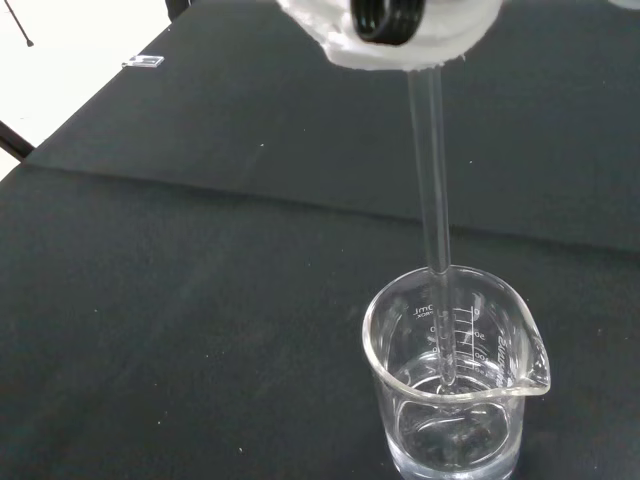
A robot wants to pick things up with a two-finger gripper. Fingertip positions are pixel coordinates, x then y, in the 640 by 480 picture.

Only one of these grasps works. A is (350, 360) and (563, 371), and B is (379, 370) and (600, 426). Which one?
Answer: A

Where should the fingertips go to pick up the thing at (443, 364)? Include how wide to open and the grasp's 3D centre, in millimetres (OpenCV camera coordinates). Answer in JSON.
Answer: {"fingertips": [[348, 365], [563, 366]], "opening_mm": 90, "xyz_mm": [56, 54, 264]}

